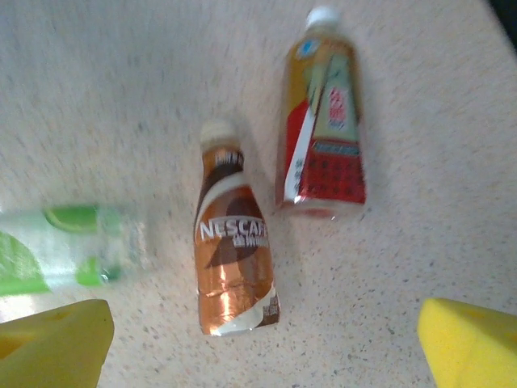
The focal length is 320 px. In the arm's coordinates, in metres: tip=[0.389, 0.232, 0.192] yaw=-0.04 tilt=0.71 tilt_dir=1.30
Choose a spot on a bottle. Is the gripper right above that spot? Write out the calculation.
Bottle: at (234, 266)
Where the gripper would land: (230, 290)
Offset right in the picture: about 0.002 m
Offset up in the picture: about 0.015 m
Picture right, in the arm's axes = (cos(yaw), sin(yaw)) = (cos(-0.04), sin(-0.04)) = (0.999, -0.040)
Picture up, in the arm's axes = (-sin(yaw), cos(yaw)) = (0.040, 0.999)
Move = offset right * picture right + offset up * picture up = 0.002 * (0.999, -0.040) + 0.015 * (0.040, 0.999) = (0.003, 0.015) m
Target = tip + move = (0.389, 0.232) + (0.003, 0.015) = (0.392, 0.247) m
Length of the move = sqrt(0.003^2 + 0.015^2) = 0.015 m
Lined up (within 0.02 m)? 0.015 < 0.02, so yes
